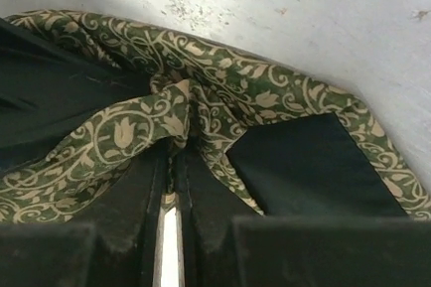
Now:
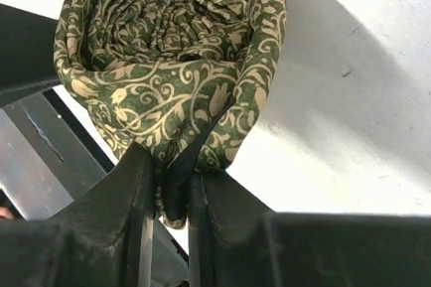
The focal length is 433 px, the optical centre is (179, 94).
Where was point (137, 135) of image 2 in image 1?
moved
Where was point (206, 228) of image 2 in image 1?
on the gripper
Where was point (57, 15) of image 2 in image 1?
out of view
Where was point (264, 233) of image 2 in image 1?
on the gripper
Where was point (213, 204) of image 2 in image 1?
on the gripper
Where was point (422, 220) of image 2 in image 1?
on the gripper
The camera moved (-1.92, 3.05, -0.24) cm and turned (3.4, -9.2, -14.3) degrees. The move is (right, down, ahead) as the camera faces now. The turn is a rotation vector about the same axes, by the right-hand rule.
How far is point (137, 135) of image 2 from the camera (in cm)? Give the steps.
Same point in image 1: it moved, so can't triangulate
Depth ≈ 12.1 cm
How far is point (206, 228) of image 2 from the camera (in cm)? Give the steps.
Same point in image 1: it moves with the camera, so can't triangulate
Depth ≈ 7.6 cm
